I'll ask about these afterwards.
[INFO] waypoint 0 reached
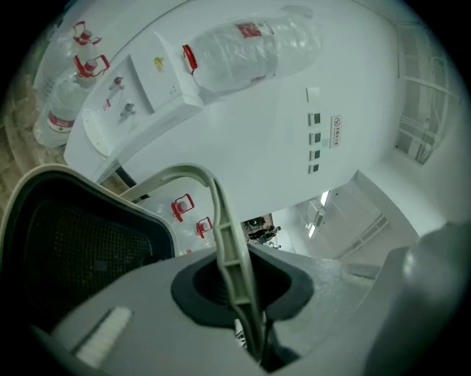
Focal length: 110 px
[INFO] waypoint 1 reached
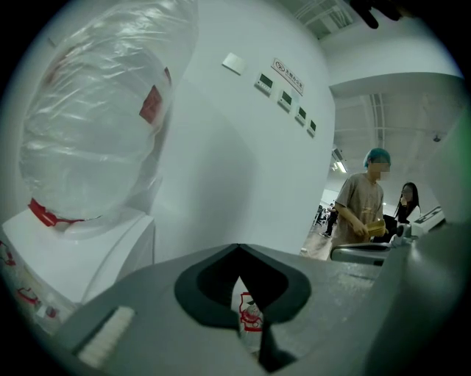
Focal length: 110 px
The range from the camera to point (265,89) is 37 cm.
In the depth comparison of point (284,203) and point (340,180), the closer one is point (284,203).
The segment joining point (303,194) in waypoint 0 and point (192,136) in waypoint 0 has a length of 104 cm.
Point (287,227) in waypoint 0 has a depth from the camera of 514 cm.
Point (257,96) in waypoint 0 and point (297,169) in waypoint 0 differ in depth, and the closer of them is point (257,96) in waypoint 0.
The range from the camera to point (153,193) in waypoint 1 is 28 cm.
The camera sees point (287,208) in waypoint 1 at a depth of 56 cm.
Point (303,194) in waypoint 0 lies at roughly 97 cm from the camera.
